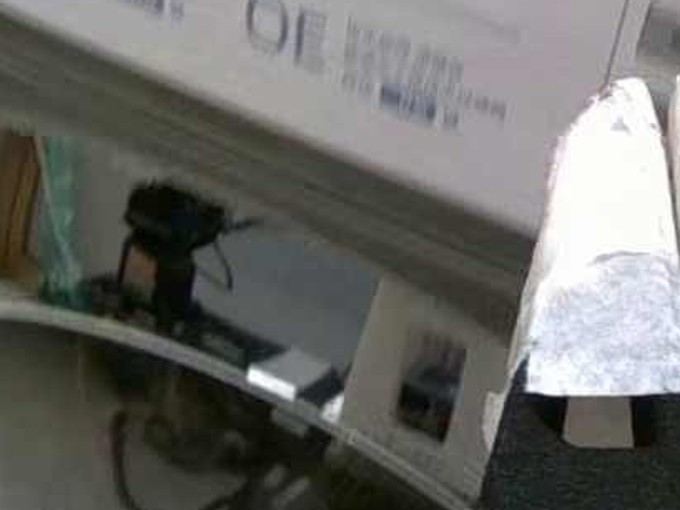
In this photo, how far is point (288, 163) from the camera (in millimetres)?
214

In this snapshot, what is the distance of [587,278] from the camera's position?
0.306 feet

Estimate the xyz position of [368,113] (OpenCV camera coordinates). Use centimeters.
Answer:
(0.5, -2.5, 19.5)

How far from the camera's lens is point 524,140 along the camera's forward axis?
0.181 m

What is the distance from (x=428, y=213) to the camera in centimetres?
20.3

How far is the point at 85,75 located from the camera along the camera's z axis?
0.751ft

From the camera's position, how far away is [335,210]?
21.6cm

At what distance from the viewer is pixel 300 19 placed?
191mm

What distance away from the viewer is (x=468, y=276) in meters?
0.209

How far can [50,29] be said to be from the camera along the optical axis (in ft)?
0.741
